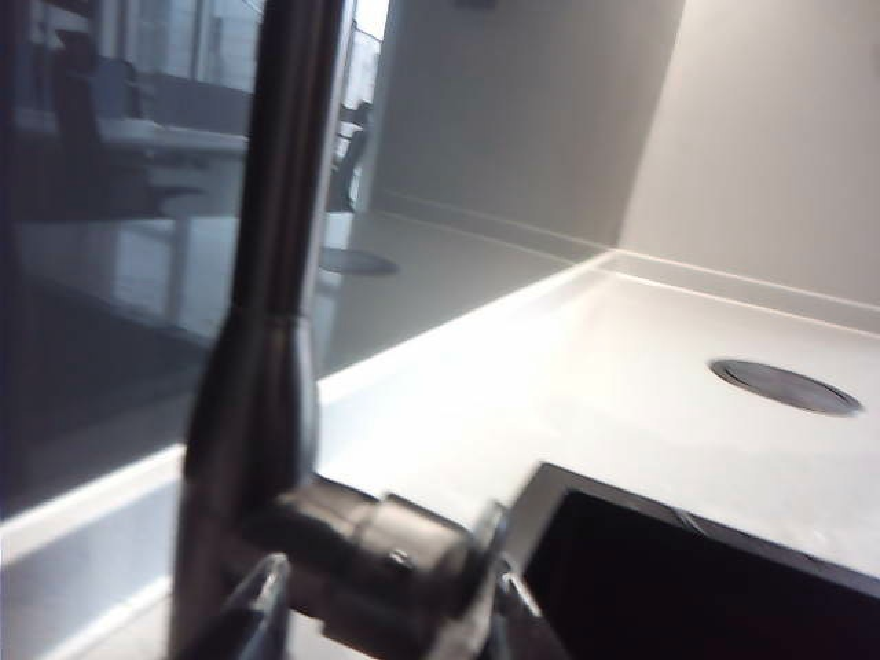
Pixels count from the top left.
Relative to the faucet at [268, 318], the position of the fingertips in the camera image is lower.
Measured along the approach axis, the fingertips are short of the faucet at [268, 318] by 9 cm.
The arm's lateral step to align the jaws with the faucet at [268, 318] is 4 cm left.
